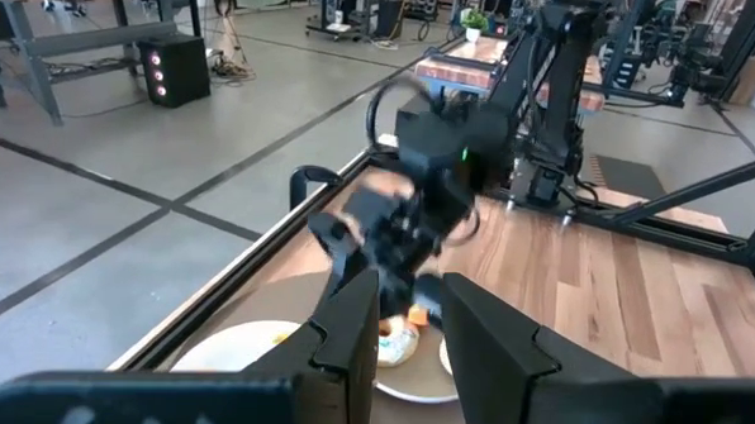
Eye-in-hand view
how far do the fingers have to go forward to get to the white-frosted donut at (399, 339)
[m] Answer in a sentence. The white-frosted donut at (399, 339) lies ahead of the gripper tips, along the gripper axis, by 0.300 m.
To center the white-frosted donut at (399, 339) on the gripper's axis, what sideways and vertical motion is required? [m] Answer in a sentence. The in-plane displacement from the gripper axis to the white-frosted donut at (399, 339) amounts to 0.009 m right and 0.231 m down.
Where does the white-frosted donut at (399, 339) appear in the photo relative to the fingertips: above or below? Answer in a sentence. In the photo, the white-frosted donut at (399, 339) is below the fingertips.
